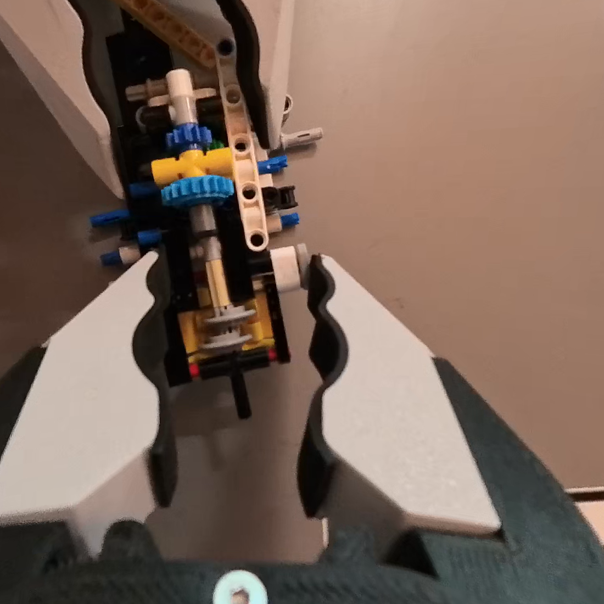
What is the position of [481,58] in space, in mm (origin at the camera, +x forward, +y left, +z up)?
(201, -74, 105)

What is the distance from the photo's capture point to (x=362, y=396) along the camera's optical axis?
0.275 ft

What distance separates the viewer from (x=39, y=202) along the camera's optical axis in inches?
6.67

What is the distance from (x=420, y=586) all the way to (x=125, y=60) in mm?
184

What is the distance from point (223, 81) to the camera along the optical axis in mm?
142

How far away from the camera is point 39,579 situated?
0.052 metres

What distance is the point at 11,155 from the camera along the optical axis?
16.7 centimetres

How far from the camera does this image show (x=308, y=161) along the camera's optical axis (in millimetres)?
189

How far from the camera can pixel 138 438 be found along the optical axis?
70 millimetres

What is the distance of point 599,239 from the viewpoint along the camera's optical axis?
8.29 inches

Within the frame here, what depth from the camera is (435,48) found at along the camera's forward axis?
0.648ft

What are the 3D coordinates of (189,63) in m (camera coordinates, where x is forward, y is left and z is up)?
(0.171, 0.047, 0.096)

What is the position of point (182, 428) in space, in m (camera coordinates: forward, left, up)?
(0.181, 0.052, -0.052)

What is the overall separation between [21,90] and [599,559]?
0.732ft
